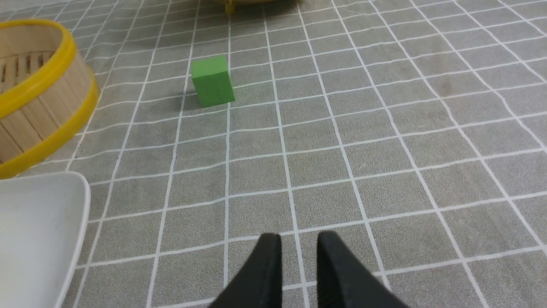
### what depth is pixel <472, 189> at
0.276 m

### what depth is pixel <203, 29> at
0.548 m

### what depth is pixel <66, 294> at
0.235 m

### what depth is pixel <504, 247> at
0.240 m

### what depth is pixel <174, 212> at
0.297 m

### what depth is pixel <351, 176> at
0.300 m

